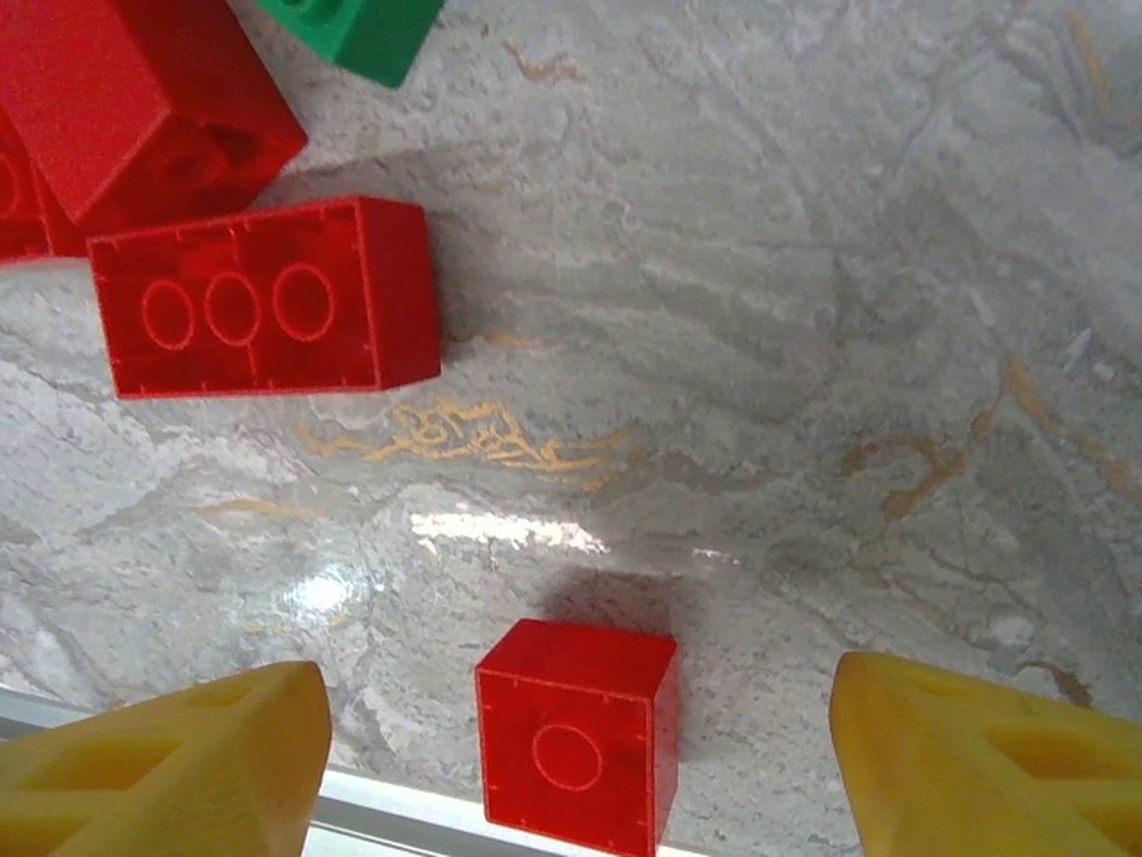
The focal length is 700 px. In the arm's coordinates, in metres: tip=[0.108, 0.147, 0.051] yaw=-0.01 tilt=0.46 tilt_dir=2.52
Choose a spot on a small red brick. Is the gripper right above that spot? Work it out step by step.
Small red brick: pixel (573, 759)
Spot straight below the gripper: (660, 582)
Offset right in the image ≈ -0.009 m
Offset up in the image ≈ -0.025 m
Image right, in the arm's axes = (cos(yaw), sin(yaw)) = (cos(-0.01), sin(-0.01)) = (1.000, -0.010)
Image up, in the arm's axes = (-sin(yaw), cos(yaw)) = (0.010, 1.000)
Move = offset right × image right + offset up × image up = -0.009 × (1.000, -0.010) + (-0.025) × (0.010, 1.000) = (-0.009, -0.025) m
New position = tip + move = (0.108, 0.147) + (-0.009, -0.025) = (0.099, 0.122) m
Length of the move = √((-0.009)² + (-0.025)²) = 0.027 m
Lined up (within 0.02 m)? 0.027 ≥ 0.02, so no
